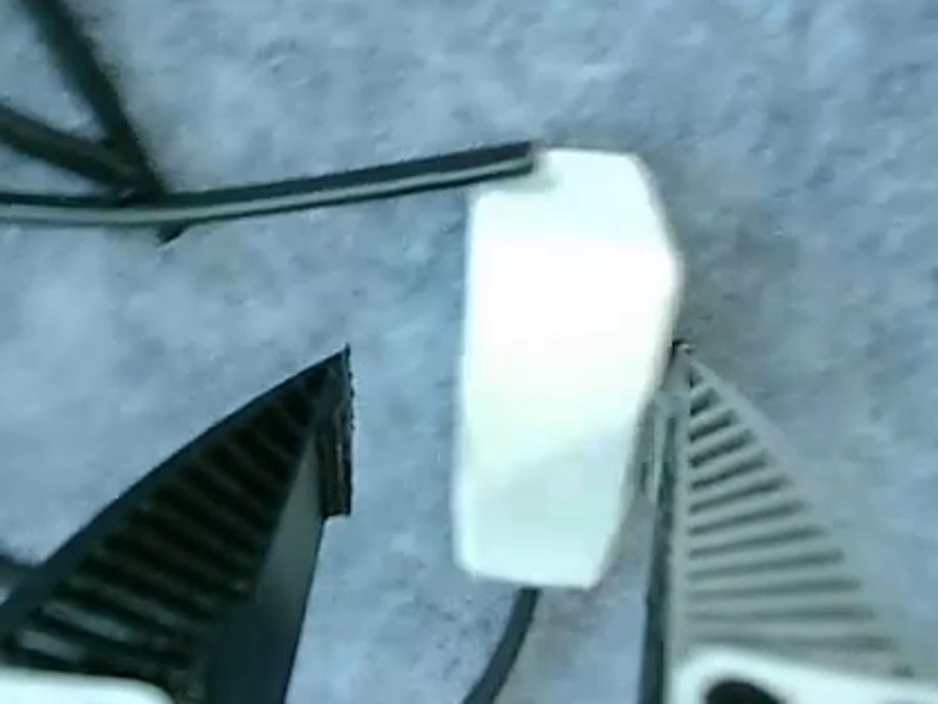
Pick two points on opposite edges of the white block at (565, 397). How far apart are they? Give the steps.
True span ≈ 5.5 cm
Edge pixels: (556, 587), (579, 150)
Apparent span = √((579 - 556)² + (587 - 150)²) = 438 px
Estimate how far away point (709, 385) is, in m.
0.115
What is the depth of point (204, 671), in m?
0.082
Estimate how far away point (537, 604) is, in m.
0.156
